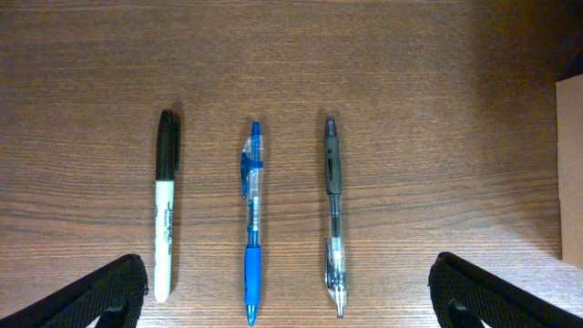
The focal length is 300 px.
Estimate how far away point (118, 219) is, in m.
0.216
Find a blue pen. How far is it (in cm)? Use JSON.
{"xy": [251, 155], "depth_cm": 20.9}
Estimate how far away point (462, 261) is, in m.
0.083
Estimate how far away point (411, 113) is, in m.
0.218
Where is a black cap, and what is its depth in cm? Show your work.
Location: (168, 128)
Endpoints: (167, 109), (167, 179)
Size in pixels = 179 - 109 = 70 px
Actual size: about 5.0 cm
Depth = focal length * actual size / size in pixels = 300 * 5.0 / 70 = 21.4 cm
